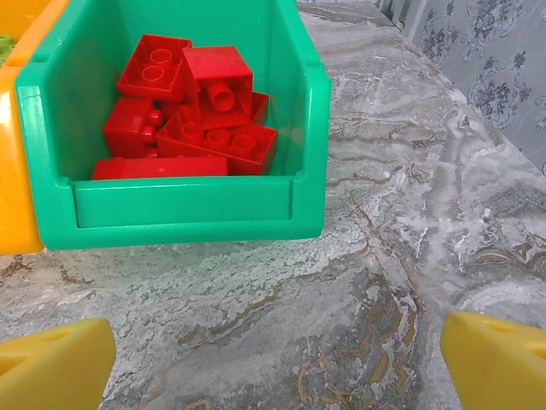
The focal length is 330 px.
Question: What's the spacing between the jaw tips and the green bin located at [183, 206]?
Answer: 0.072 m.

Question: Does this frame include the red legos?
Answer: Yes

